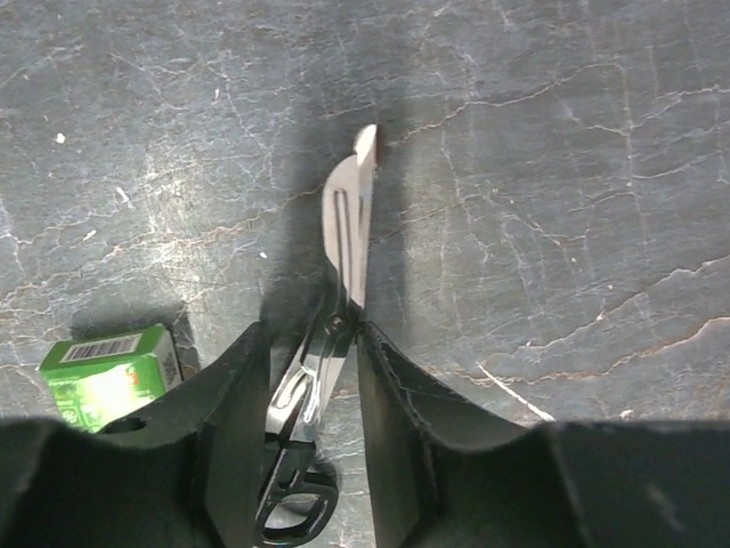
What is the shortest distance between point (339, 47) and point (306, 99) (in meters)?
0.015

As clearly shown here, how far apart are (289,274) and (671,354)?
0.123 m

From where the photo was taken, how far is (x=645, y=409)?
17.2cm

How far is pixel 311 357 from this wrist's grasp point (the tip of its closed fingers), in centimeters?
0.8

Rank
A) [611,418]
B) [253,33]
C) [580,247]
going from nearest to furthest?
[253,33] < [580,247] < [611,418]

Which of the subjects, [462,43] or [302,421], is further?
[302,421]

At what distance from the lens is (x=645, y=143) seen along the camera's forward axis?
138 millimetres

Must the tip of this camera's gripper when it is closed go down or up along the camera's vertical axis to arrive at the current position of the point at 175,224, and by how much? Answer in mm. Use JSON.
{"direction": "up", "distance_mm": 31}

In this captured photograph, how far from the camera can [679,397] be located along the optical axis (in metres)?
0.171

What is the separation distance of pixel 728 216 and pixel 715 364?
50 mm

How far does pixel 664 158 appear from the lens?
0.140 metres

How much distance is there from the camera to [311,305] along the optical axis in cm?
14.9

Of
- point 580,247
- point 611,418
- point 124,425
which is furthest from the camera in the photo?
point 611,418

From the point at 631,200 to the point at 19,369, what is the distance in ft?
0.634

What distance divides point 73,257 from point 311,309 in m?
0.072

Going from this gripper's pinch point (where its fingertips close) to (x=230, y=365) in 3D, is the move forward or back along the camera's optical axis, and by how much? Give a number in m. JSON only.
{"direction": "back", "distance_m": 0.045}

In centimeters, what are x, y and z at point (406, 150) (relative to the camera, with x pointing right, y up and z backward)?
(1.1, 3.3, -13.3)

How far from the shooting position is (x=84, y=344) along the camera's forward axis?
13.9 cm

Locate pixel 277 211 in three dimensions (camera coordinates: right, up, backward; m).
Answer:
(-0.025, 0.017, -0.137)

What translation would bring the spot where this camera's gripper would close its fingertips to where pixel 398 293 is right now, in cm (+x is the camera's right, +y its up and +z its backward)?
(2.6, 1.1, -0.1)

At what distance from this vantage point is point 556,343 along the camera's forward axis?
16.0cm

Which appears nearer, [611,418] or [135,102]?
[135,102]

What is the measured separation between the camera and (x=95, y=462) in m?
0.035

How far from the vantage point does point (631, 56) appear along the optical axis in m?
0.129

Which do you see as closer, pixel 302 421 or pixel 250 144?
pixel 250 144

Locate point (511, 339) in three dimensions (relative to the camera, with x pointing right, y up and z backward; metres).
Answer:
(0.045, -0.020, -0.158)

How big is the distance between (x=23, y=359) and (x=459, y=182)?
0.146m
